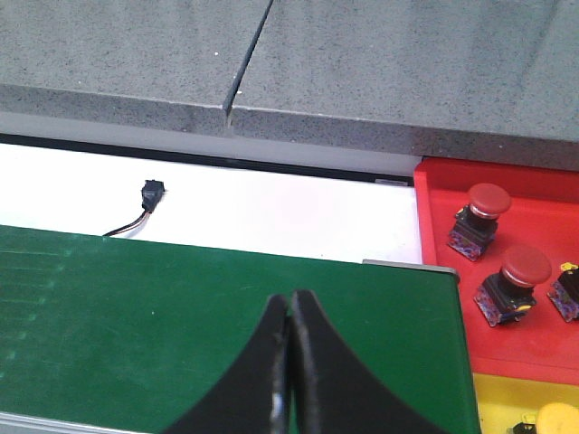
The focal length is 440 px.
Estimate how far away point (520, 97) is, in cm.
48.9
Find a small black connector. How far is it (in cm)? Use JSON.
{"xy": [154, 189], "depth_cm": 49.2}
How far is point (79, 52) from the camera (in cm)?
52.9
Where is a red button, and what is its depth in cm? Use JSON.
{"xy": [526, 264], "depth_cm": 35.4}
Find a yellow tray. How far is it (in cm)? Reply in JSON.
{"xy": [509, 401], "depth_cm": 34.8}
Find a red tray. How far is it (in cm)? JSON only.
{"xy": [534, 348], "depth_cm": 38.4}
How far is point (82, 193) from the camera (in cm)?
50.4
